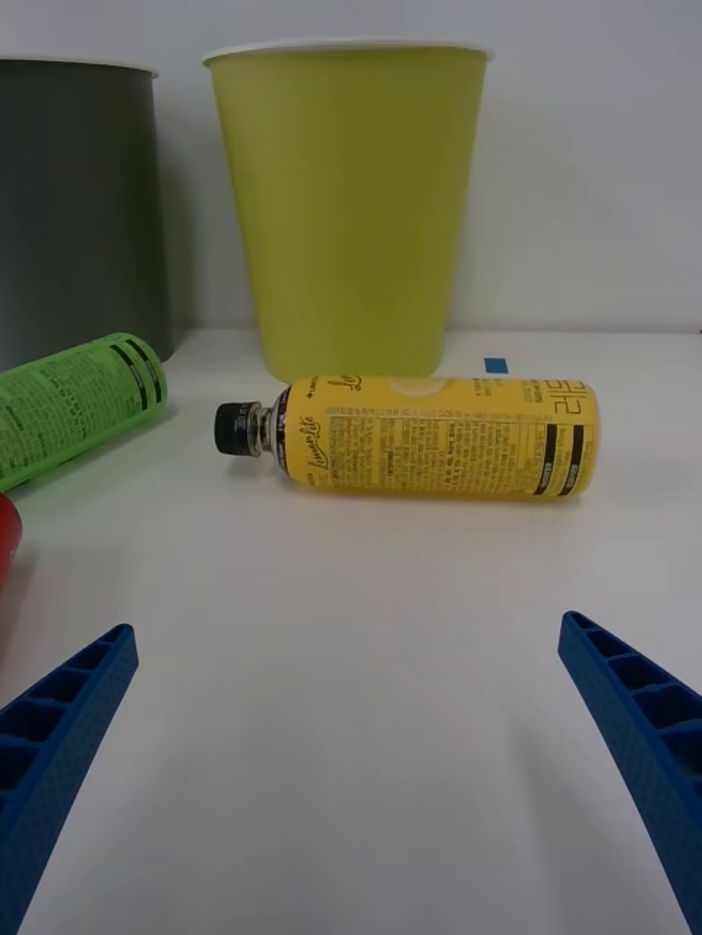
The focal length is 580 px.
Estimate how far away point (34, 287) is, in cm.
43.7
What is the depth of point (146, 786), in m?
0.185
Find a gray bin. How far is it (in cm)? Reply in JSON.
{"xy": [81, 206], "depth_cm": 42.3}
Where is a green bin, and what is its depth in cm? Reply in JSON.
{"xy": [350, 221], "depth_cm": 38.8}
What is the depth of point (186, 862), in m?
0.166
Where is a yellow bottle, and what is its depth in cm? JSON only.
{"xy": [430, 436], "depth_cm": 29.5}
